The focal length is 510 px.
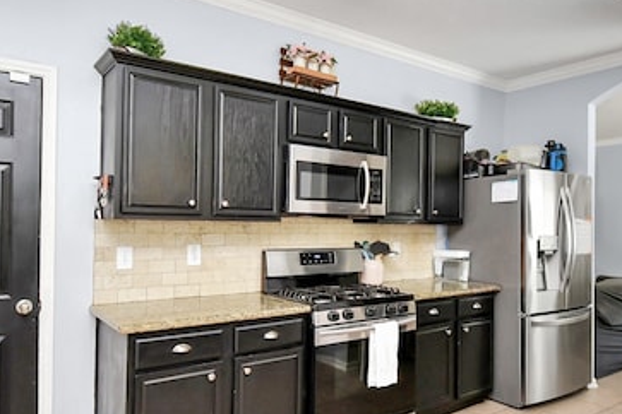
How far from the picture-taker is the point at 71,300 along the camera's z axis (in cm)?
277

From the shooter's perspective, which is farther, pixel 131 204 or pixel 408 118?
pixel 408 118

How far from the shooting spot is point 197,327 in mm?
2472

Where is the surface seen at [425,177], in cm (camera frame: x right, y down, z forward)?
(90, -23, 381)

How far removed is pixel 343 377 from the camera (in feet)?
9.35

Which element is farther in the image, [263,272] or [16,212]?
[263,272]

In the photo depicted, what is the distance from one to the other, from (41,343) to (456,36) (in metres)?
3.37

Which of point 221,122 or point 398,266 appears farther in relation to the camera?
point 398,266

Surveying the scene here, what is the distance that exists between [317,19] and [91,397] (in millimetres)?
2762

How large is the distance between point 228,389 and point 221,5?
2.29 metres

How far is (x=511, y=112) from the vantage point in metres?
4.85

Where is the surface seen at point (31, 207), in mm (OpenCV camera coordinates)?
(-1372, 9, 2699)

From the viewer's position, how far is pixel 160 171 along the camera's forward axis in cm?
271

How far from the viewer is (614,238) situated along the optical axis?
774 centimetres

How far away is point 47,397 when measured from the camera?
8.85ft

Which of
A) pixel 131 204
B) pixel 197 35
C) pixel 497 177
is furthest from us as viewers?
pixel 497 177

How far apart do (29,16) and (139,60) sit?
60 centimetres

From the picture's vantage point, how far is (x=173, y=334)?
242cm

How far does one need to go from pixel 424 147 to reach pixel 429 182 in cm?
27

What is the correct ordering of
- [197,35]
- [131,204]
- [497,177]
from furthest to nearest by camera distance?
[497,177] > [197,35] > [131,204]

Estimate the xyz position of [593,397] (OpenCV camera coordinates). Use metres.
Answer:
(2.30, 1.55, 3.83)

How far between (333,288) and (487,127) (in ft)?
8.14

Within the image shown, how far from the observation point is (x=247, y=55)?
339cm
